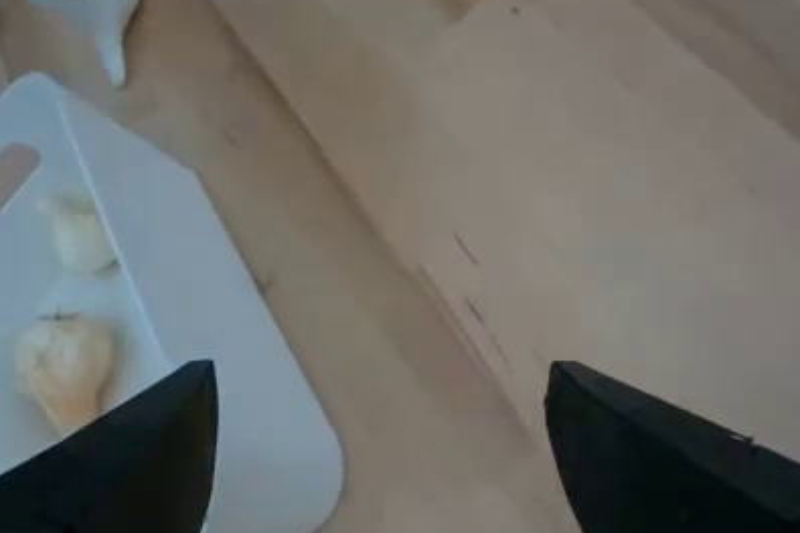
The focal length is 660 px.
> If the gripper must move away from the whitish bulb located at 100,5, should it shift left or right in this view?
right
> If rows were numbered upward starting from the bottom edge, which of the garlic bulb located at 67,343 or the whitish bulb located at 100,5 would be in a higher-numbered row?
the whitish bulb
> Would someone who claims the whitish bulb located at 100,5 lies left of the image centre be mistaken?
no
